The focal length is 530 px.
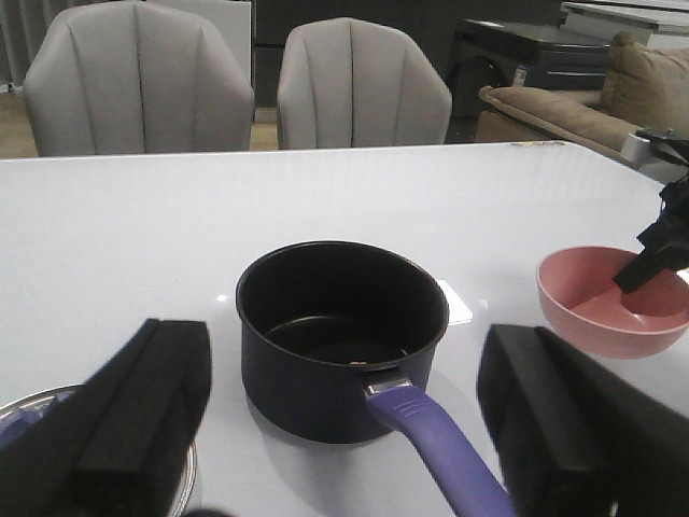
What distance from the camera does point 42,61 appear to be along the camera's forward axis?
3.570 feet

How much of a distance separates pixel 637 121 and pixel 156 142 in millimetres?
1541

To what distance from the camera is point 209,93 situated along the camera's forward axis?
4.062 feet

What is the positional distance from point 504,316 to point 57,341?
432 millimetres

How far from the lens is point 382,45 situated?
1.379 meters

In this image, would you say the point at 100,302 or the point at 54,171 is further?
the point at 54,171

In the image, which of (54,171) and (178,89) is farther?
(178,89)

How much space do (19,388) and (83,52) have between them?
95.0 centimetres

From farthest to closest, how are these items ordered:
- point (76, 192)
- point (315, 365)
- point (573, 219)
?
point (573, 219) > point (76, 192) > point (315, 365)

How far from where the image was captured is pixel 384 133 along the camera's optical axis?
1427 millimetres

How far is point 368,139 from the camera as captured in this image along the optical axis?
1.431 m

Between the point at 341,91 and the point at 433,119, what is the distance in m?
0.250

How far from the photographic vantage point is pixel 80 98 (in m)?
1.158

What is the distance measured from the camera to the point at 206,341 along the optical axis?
0.104m

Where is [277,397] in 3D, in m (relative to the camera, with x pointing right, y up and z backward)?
(-0.050, -0.120, -0.390)

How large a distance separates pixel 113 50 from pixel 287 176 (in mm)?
640

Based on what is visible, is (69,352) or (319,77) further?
(319,77)

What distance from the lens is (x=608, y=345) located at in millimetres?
447

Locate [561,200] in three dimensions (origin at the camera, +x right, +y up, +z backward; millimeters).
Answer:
(350, 55, -861)

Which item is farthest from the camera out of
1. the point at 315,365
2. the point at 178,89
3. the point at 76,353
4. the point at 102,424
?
the point at 178,89

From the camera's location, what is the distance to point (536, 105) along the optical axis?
1718mm

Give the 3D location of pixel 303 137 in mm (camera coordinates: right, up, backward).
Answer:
(-105, 241, -1311)

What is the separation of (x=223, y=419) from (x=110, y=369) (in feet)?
1.137
